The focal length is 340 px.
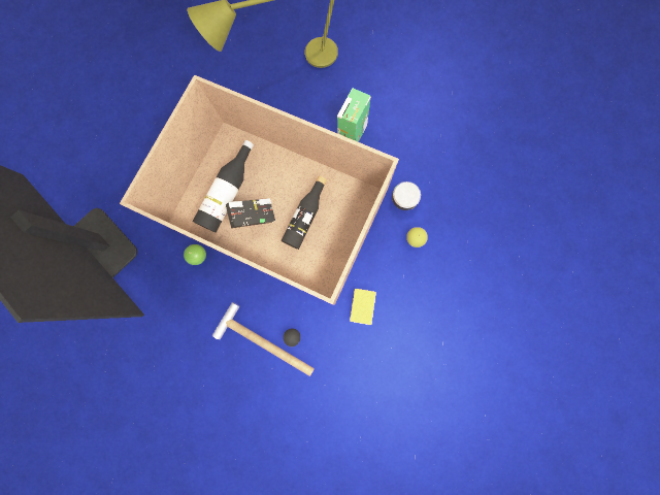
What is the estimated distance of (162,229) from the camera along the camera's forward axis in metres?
1.07

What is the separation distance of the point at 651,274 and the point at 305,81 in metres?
1.22

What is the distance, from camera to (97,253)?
1.06 metres

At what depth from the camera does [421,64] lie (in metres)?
1.14

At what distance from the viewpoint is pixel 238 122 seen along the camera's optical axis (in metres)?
1.07

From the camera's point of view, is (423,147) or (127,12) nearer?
(423,147)

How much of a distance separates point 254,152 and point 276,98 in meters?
0.21

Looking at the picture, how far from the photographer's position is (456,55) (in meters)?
1.14

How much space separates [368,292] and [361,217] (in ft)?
0.78

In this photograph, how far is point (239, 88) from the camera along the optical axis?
1151mm

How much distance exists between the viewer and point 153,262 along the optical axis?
3.465 ft

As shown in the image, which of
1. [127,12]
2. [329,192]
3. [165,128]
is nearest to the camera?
[165,128]

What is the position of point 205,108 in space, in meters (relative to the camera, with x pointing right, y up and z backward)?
(-0.372, 0.415, -1.008)

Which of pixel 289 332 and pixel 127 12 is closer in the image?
pixel 289 332

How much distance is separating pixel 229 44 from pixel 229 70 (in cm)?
10.2

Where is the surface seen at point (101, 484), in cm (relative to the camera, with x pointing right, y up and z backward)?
(-64.4, -66.7, -95.0)

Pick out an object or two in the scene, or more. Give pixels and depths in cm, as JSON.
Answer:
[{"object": "ball", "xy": [292, 337], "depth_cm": 95.0}, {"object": "bottle", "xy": [223, 191], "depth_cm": 100.9}, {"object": "can", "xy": [406, 196], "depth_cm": 102.6}, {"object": "box", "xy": [354, 114], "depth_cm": 94.3}]

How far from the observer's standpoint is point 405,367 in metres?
0.97
